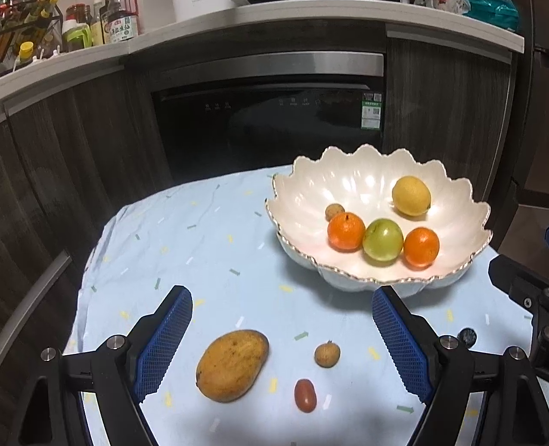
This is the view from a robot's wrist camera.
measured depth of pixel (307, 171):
38.5 cm
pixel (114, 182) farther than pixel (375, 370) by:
38.5 cm
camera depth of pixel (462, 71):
38.9 cm
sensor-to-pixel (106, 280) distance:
29.8 cm
